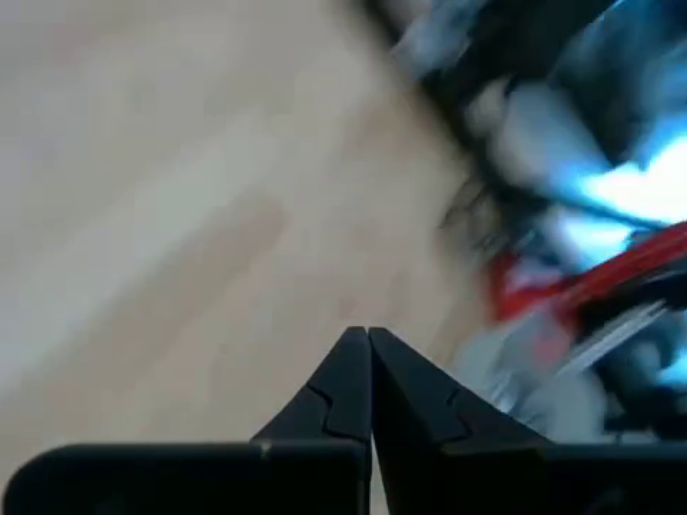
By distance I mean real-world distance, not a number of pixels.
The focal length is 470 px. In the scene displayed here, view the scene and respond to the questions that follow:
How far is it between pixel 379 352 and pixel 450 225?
0.444m

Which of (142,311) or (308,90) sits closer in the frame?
(142,311)

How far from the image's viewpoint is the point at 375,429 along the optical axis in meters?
0.091

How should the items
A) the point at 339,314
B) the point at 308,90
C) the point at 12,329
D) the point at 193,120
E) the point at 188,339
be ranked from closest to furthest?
the point at 12,329, the point at 188,339, the point at 193,120, the point at 339,314, the point at 308,90

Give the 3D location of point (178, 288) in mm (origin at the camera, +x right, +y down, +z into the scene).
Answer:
(-110, 20, 302)

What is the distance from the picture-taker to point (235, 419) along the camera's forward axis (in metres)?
0.304

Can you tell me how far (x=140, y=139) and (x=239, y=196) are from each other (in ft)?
0.261

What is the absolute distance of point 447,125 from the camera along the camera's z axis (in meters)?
0.566

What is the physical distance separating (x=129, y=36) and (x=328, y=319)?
0.847 feet

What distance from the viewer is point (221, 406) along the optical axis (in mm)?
300

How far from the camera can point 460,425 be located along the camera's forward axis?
63 millimetres

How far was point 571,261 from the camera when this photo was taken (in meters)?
0.535

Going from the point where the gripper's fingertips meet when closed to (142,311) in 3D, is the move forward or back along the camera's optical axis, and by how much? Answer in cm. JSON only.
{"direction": "forward", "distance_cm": 17.4}

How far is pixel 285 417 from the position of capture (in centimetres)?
6.4

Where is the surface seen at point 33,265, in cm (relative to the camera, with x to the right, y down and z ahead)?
(-17.5, 0.4, 25.1)

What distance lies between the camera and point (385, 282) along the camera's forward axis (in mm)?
429

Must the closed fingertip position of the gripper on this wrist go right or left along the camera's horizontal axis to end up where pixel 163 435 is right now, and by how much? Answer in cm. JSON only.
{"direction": "left", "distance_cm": 11.3}

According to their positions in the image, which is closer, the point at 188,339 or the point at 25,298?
the point at 25,298

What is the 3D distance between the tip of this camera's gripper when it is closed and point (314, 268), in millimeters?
272

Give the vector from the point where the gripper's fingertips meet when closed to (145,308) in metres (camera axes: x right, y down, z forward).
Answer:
(-0.130, 0.012, 0.175)

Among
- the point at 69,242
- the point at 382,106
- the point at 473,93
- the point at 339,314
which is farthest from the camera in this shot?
the point at 473,93

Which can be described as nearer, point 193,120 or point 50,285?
point 50,285

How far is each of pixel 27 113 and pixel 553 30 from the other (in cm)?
50.8

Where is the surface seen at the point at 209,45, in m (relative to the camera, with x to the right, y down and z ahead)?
(-0.109, -0.172, 0.370)

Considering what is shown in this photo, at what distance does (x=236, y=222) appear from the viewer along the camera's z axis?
1.128 ft

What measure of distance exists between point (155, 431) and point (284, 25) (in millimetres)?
364

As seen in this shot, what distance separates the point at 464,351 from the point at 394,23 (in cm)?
38.3
